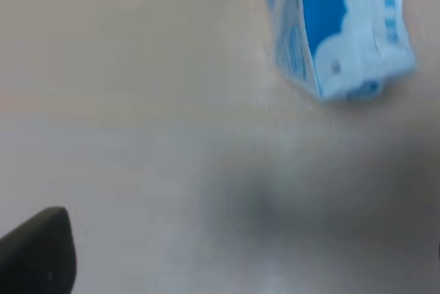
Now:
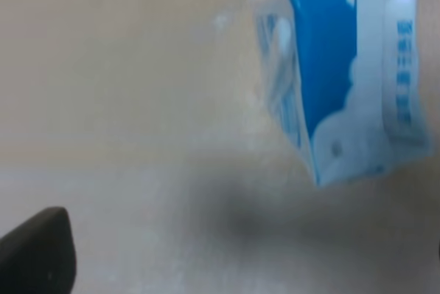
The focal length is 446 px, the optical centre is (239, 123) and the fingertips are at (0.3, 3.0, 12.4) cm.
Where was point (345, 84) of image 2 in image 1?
[341, 9]
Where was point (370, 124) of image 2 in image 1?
[363, 42]
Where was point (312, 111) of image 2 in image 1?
[314, 32]
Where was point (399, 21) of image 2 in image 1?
out of view
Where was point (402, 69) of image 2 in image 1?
out of view
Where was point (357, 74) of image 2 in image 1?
out of view
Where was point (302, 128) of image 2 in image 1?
[306, 56]
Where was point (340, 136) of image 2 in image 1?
[338, 55]
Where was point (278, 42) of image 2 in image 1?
out of view
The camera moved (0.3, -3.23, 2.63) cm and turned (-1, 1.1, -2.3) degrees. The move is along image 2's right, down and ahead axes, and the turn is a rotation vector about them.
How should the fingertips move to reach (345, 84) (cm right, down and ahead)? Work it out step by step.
Same point in image 1: (341, 9)
Lens distortion: small
Corrected for the turn = (341, 9) rotated by (1, -1.1, 2.3) degrees = (337, 5)
Parallax in y = 5 − 84 = -79 px
Pixels from centre = 5 − 123 = -118 px
Depth = (focal length × move down − pixels from centre × move ahead) / parallax = (446 × (-3.23) − (-118) × 2.63) / (-79) = (-1440.58 − (-310.34)) / (-79) = -1130.24 / (-79) = 14.3 cm
Right of the camera = (x − centre x) × depth / focal length = (345 − 239) × 14.3 / 446 = 3.4 cm
Down from the camera = (y − centre y) × depth / focal length = (84 − 123) × 14.3 / 446 = -1.3 cm
Offset = (right, down, depth) − fingertips = (3.4, -1.3, 14.3) − (0.3, 3.0, 12.4) = (3.1, -4.3, 1.9) cm
Between the fingers? no
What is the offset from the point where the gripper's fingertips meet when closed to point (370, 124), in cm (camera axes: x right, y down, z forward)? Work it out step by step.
Same point in image 1: (363, 42)
Lens distortion: small
Corrected for the turn = (363, 42) rotated by (1, -1.1, 2.3) degrees = (358, 39)
Parallax in y = 39 − 124 = -85 px
Pixels from centre = 39 − 123 = -84 px
Depth = (focal length × move down − pixels from centre × move ahead) / parallax = (446 × (-3.23) − (-84) × 2.63) / (-85) = (-1440.58 − (-220.92)) / (-85) = -1219.66 / (-85) = 14.3 cm
Right of the camera = (x − centre x) × depth / focal length = (370 − 239) × 14.3 / 446 = 4.2 cm
Down from the camera = (y − centre y) × depth / focal length = (124 − 123) × 14.3 / 446 = 0.0 cm
Offset = (right, down, depth) − fingertips = (4.2, 0.0, 14.3) − (0.3, 3.0, 12.4) = (3.9, -3.0, 1.9) cm
Between the fingers? no
